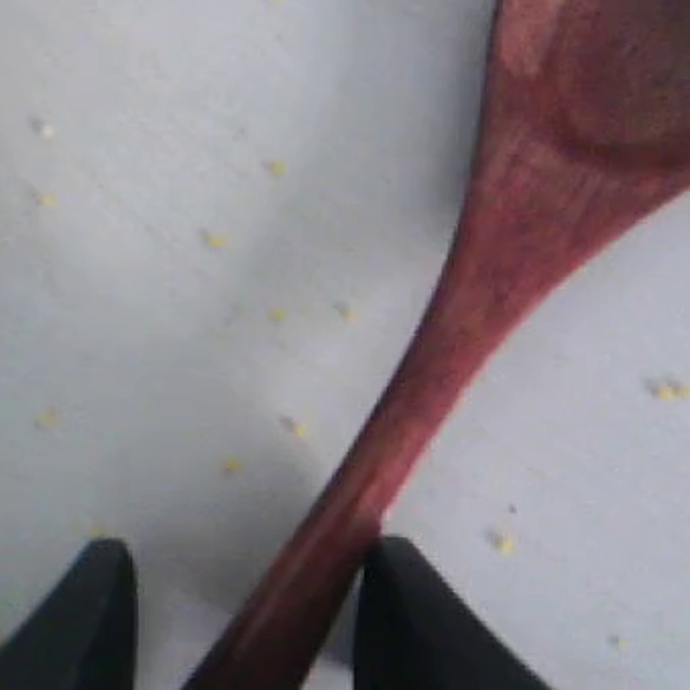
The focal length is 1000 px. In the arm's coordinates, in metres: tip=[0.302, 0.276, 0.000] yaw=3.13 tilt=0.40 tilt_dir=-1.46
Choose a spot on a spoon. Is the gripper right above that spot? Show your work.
Spoon: pixel (664, 25)
Spot straight below the gripper: (251, 610)
Error right in the picture: about 0.045 m
Error up in the picture: about 0.069 m
Picture right, in the arm's axes = (cos(yaw), sin(yaw)) = (cos(3.13), sin(3.13)) = (-1.000, 0.012)
Picture up, in the arm's axes = (-sin(yaw), cos(yaw)) = (-0.012, -1.000)
Move = error right * picture right + error up * picture up = 0.045 * (-1.000, 0.012) + 0.069 * (-0.012, -1.000) = (-0.046, -0.068) m
New position = tip + move = (0.302, 0.276) + (-0.046, -0.068) = (0.256, 0.208) m
Length of the move = sqrt((-0.046)^2 + (-0.068)^2) = 0.082 m
Lined up (within 0.02 m)? 0.082 >= 0.02, so no
